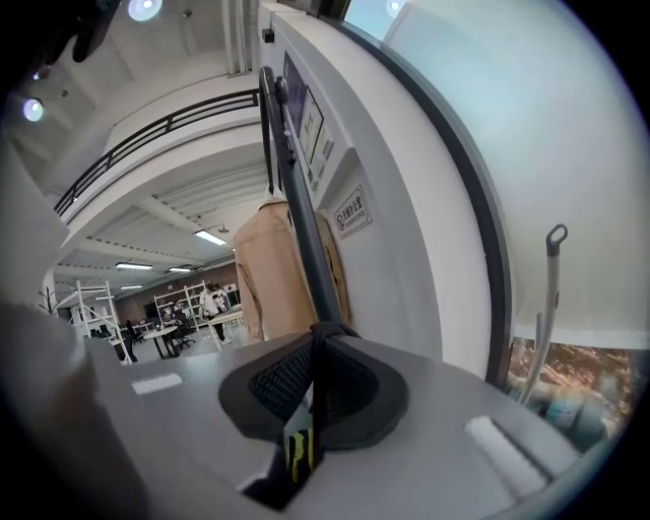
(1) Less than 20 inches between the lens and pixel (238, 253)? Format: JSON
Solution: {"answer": false}
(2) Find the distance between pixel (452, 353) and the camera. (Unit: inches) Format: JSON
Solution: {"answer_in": 9.7}
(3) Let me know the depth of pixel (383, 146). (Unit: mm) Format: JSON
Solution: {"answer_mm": 256}
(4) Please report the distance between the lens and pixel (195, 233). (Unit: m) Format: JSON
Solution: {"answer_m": 2.470}
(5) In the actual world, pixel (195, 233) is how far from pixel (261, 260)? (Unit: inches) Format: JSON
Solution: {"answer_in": 111.8}
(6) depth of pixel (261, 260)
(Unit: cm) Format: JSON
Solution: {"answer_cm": 72.4}
